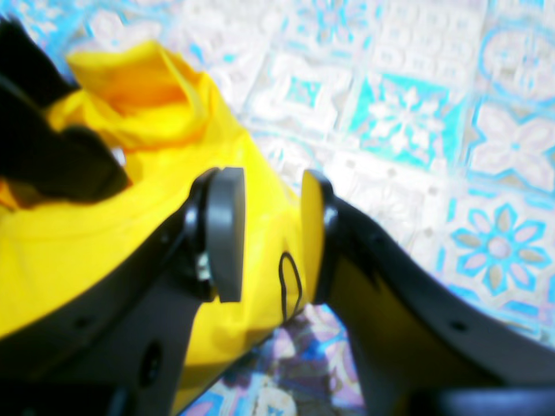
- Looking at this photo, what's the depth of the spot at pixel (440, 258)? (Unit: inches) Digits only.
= 9.0
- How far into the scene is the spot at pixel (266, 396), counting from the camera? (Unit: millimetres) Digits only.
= 197
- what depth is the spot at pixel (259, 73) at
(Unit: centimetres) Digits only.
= 27.2
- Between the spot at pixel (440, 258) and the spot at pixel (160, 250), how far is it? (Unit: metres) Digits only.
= 0.210
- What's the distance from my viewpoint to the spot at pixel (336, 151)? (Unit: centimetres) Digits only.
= 25.1
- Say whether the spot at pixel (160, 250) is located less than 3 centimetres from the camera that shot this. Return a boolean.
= False
